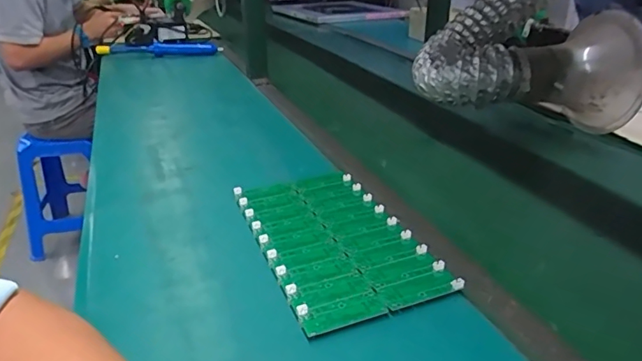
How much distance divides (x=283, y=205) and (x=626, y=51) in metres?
0.502

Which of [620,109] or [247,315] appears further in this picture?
[620,109]

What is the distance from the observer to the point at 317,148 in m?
0.708

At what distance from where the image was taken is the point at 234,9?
6.431 feet

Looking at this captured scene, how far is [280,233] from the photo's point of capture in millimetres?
502

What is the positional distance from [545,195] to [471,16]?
1.094 ft

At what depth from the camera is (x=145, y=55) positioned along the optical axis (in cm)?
133.0

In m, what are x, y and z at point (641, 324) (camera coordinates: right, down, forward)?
(0.246, 0.111, 0.377)

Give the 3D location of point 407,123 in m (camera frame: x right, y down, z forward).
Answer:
(0.147, -0.097, 0.841)

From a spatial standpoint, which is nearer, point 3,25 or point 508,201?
point 508,201

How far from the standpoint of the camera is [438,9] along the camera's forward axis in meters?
1.289

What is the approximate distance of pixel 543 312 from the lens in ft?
1.284

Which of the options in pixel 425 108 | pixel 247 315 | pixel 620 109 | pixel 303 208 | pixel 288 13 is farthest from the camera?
pixel 288 13

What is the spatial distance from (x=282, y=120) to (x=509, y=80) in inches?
14.02

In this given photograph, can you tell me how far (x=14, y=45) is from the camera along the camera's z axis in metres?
1.462

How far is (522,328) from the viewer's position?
1.220 feet

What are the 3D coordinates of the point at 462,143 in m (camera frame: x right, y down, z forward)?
(0.223, -0.058, 0.776)

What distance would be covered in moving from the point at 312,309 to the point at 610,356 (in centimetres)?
21.9

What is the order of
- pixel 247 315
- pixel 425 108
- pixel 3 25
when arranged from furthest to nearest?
1. pixel 3 25
2. pixel 425 108
3. pixel 247 315

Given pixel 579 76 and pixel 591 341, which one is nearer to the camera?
pixel 591 341

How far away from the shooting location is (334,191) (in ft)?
1.882

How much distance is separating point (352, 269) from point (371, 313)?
61 mm

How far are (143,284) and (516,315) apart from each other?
0.500 m
